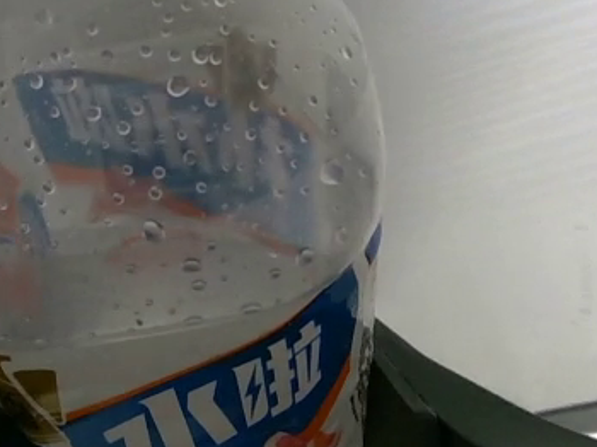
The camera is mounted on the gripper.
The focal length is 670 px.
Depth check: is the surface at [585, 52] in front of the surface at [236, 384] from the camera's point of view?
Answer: Nope.
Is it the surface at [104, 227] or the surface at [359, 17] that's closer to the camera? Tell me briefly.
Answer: It looks like the surface at [104, 227] is nearer.
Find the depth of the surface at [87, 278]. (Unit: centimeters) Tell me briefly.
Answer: Looks like 8.2 centimeters.
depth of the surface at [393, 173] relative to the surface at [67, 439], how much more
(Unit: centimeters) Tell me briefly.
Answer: Approximately 6.9 centimeters.
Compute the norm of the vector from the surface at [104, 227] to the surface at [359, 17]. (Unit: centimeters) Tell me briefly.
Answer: About 6.8 centimeters.
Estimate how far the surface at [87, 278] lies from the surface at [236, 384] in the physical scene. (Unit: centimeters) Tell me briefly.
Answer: Just about 2.3 centimeters.
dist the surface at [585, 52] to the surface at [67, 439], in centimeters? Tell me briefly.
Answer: ~11.7 centimeters
